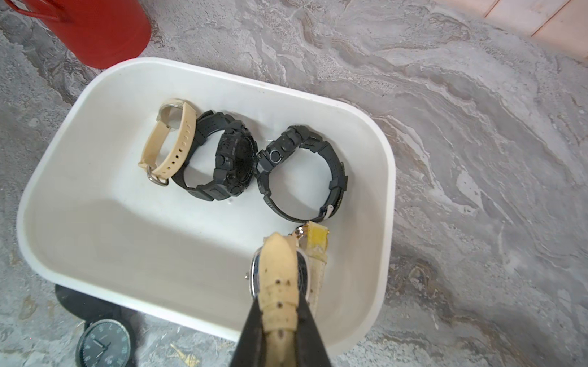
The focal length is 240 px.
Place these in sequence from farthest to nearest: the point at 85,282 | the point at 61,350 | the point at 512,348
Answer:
1. the point at 512,348
2. the point at 61,350
3. the point at 85,282

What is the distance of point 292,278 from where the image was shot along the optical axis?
91mm

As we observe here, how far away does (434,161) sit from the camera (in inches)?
10.19

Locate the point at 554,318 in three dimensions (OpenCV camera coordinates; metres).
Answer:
(0.223, 0.107, 0.227)

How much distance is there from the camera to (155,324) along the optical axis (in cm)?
20.2

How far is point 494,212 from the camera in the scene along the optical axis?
24.9 cm

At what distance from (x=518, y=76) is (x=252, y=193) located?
1.123 ft

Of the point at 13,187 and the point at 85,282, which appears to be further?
the point at 13,187

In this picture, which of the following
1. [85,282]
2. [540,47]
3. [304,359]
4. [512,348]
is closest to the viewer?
[304,359]

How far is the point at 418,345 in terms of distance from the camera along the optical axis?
21.3 centimetres

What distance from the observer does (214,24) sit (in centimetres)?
29.1

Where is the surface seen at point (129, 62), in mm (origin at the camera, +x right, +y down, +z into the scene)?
(-137, -94, 190)

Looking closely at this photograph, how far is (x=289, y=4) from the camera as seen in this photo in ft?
1.01

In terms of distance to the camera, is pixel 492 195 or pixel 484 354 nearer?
pixel 484 354

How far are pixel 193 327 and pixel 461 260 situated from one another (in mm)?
230

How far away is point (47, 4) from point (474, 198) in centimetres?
42.1

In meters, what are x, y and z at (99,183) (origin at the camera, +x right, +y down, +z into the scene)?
(-0.169, 0.000, 0.201)

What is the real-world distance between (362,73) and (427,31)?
112 millimetres

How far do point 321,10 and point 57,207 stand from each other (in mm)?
338

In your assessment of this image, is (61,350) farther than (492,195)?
No

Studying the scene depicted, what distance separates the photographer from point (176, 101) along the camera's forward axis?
220 mm

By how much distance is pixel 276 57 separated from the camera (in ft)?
0.93

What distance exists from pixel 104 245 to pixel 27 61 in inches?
9.80
